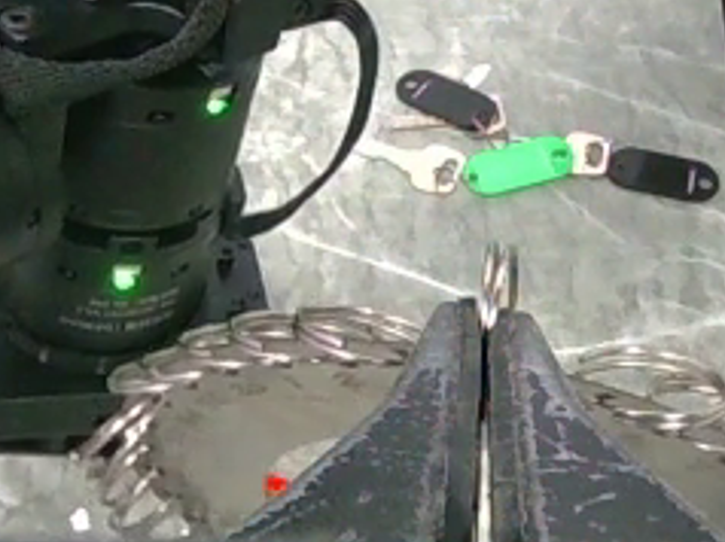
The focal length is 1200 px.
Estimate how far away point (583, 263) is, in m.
0.495
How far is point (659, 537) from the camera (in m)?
0.079
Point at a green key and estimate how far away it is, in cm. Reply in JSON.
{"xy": [528, 162], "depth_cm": 52.0}
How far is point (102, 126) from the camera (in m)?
0.262
